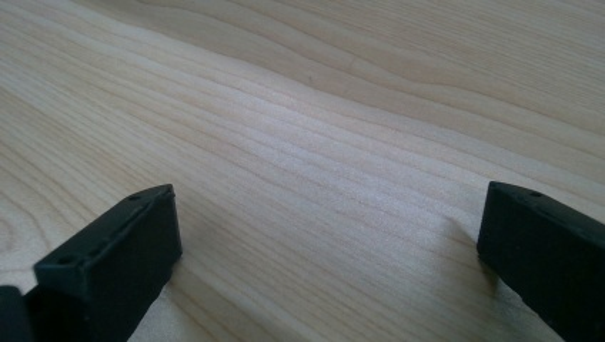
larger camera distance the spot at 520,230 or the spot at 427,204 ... the spot at 427,204
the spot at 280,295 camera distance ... 0.091 metres
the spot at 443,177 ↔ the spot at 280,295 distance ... 0.067 metres
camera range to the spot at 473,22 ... 0.145 metres
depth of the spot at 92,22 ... 0.144 metres
